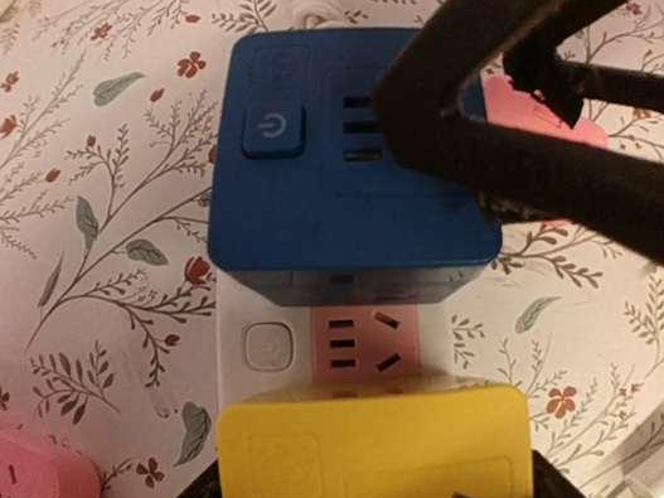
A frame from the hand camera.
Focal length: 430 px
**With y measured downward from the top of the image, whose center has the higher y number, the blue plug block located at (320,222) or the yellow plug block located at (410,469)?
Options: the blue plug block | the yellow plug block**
the yellow plug block

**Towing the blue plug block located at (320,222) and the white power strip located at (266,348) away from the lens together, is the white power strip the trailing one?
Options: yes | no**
no

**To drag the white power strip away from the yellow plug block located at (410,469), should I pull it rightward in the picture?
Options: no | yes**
no

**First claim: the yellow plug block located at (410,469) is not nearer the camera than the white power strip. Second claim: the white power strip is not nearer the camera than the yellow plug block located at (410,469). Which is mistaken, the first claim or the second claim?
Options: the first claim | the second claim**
the first claim

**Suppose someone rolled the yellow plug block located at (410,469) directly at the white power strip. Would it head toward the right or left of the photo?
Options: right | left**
left

